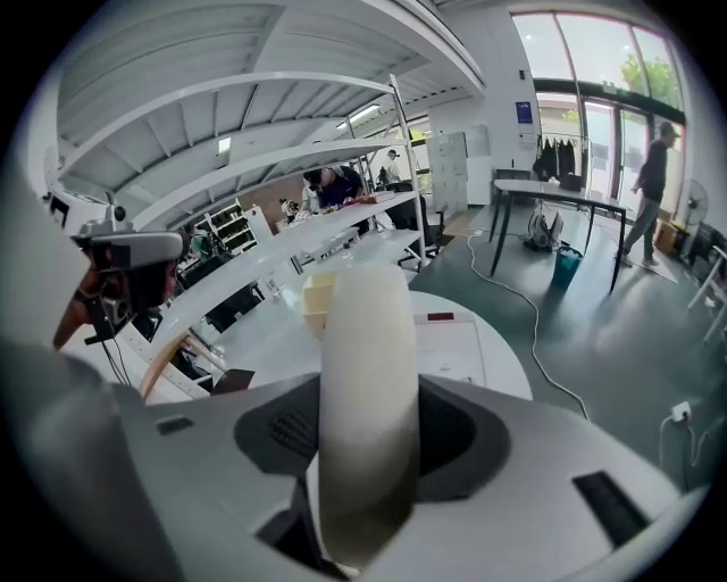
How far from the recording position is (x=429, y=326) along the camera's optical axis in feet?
0.778

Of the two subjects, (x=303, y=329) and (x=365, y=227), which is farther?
(x=365, y=227)

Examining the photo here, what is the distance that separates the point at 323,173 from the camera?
4.655 feet

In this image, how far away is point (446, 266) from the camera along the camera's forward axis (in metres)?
1.614

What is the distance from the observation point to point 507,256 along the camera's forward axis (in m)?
1.485

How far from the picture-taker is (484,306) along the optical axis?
3.656 ft

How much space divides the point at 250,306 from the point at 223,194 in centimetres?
90.9

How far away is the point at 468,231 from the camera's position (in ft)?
7.025

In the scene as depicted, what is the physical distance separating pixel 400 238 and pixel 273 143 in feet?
13.620

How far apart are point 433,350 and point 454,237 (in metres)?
2.306

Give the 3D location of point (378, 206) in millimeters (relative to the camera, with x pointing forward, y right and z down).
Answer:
(1072, 58, -550)

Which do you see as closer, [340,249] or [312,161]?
[312,161]

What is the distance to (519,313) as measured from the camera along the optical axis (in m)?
0.971

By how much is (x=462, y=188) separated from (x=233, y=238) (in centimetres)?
601.0

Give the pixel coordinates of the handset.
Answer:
[366, 365]

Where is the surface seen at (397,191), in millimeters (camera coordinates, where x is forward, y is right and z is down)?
(1517, 261, -945)

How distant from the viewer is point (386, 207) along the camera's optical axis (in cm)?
111.9

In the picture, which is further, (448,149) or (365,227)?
(448,149)
